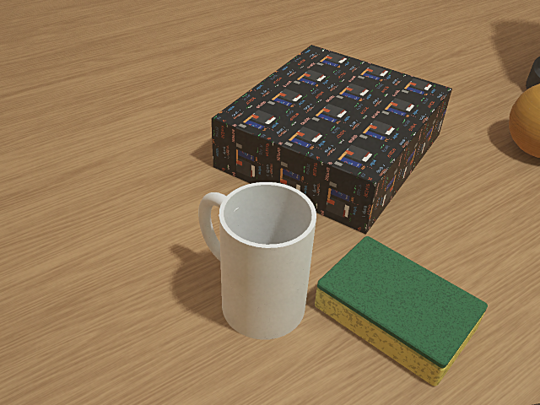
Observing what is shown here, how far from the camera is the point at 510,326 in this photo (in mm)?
436

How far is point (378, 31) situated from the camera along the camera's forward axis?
83.5cm

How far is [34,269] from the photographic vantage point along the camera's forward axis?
18.19 inches

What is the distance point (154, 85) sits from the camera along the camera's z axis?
69.3 cm

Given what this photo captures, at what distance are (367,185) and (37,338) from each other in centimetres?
28.5

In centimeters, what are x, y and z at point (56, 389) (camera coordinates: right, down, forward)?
(-14.6, 12.8, 38.2)

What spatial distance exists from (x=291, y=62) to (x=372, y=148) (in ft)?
0.575

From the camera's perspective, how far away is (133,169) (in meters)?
0.567

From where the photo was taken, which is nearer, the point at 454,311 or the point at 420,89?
the point at 454,311

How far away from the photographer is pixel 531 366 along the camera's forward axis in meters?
0.409

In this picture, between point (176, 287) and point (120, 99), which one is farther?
point (120, 99)

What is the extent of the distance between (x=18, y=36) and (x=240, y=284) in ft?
1.936

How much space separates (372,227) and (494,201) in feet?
0.437

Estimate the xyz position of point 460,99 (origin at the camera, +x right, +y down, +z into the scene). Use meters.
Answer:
(0.237, -0.128, 0.695)

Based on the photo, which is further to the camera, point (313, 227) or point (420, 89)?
point (420, 89)

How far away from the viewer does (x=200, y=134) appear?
617mm

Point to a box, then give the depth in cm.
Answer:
(332,132), 52.1 cm

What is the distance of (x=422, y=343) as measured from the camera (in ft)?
1.265
